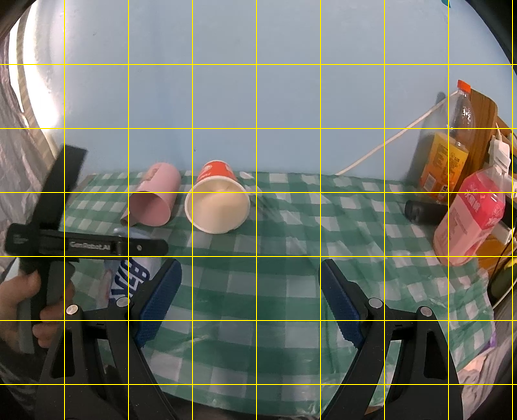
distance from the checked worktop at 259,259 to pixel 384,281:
16.9 cm
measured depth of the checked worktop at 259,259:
24.7 cm
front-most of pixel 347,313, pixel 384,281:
pixel 347,313
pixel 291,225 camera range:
28.6 cm
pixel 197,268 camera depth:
23.9 cm
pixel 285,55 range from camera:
24.2 cm
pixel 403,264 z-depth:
21.2 cm
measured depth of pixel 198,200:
26.3 cm
